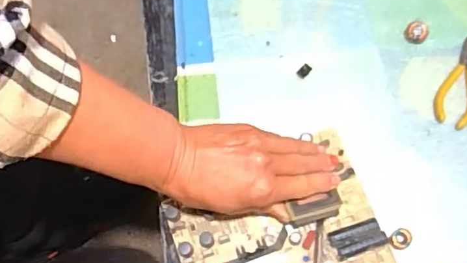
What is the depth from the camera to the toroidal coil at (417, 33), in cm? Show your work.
Edge pixels: (403, 32), (429, 32)
Actual size across the view ≈ 2.7 cm
Size in the image = 429 - 403 = 26 px
Focal length ≈ 510 px
Depth = focal length · actual size / size in the image = 510 · 2.7 / 26 = 53.0 cm
